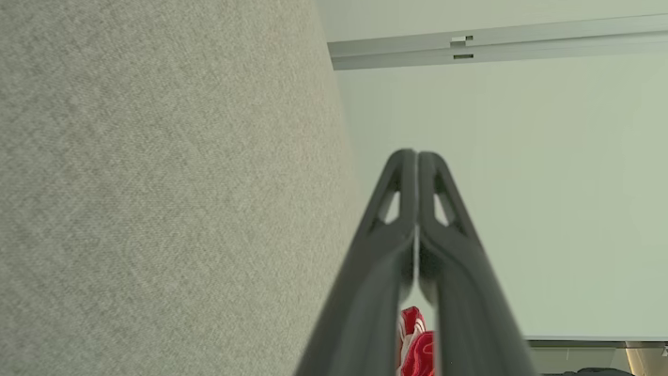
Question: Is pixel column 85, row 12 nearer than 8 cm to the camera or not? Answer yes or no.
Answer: No

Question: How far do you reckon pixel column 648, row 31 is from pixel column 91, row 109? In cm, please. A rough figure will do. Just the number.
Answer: 76

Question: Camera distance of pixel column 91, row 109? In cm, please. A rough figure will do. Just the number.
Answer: 16

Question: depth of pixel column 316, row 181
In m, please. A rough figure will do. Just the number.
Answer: 0.36

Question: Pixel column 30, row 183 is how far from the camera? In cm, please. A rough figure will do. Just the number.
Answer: 15

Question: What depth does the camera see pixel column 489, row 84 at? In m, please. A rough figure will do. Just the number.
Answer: 0.75

